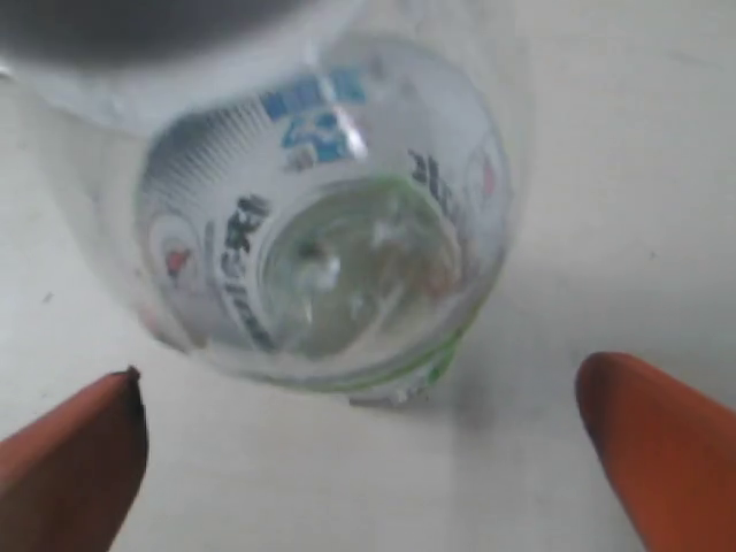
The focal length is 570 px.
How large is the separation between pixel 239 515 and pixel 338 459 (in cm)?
4.4

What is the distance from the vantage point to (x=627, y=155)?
0.251m

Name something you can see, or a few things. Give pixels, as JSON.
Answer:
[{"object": "bottle", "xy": [327, 220]}]

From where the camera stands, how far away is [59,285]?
25.7 cm

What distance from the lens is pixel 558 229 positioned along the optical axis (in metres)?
0.245

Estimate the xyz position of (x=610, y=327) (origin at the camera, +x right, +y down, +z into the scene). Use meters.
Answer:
(0.099, 0.030, 0.232)

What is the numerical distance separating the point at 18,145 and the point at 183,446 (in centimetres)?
16.9

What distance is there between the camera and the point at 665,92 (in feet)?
0.845

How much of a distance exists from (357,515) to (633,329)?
133 mm

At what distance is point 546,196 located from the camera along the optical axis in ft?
0.817

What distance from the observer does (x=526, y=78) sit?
26.6 centimetres

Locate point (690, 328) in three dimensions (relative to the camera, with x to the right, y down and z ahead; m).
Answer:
(0.130, 0.030, 0.230)

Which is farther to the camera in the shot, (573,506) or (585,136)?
(585,136)

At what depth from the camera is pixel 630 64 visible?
0.861ft

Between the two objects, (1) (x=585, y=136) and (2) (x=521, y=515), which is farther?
(1) (x=585, y=136)

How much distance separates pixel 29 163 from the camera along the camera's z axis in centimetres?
27.7

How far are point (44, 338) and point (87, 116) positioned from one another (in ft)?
0.354
